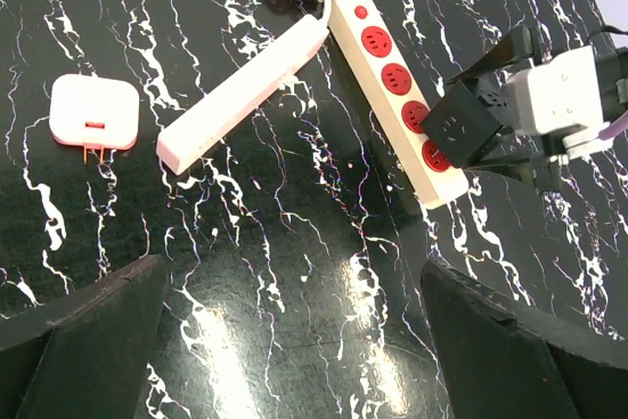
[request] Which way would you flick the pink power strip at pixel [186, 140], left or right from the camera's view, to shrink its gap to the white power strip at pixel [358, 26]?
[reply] right
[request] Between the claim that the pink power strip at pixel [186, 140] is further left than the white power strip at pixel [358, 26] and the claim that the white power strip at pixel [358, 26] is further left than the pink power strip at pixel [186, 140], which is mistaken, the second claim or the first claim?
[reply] the second claim
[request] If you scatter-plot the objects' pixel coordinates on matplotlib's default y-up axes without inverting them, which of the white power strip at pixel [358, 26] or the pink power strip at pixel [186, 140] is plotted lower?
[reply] the white power strip
